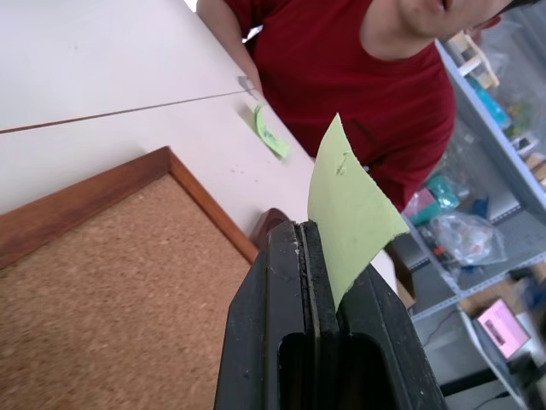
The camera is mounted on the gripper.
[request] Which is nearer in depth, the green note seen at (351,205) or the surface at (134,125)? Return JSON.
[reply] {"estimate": "green note seen at (351,205)"}
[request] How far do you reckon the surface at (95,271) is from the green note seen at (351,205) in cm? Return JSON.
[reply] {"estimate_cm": 12.7}
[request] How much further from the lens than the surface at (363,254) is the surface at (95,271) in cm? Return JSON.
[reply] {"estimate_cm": 8.6}
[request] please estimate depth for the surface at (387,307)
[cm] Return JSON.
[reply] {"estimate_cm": 6.4}
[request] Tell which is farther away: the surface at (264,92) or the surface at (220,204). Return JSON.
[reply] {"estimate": "surface at (264,92)"}
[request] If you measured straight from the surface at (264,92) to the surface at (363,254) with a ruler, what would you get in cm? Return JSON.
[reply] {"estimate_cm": 65.5}
